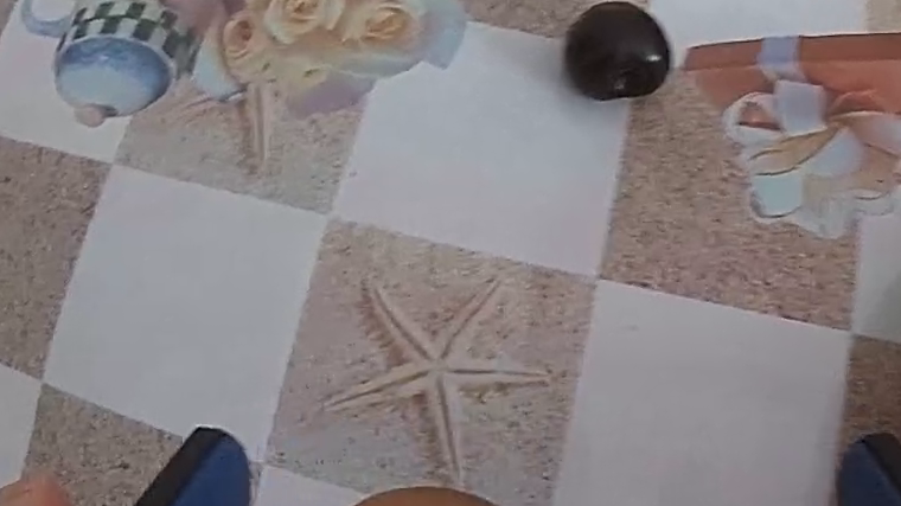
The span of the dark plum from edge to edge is 1.1 in.
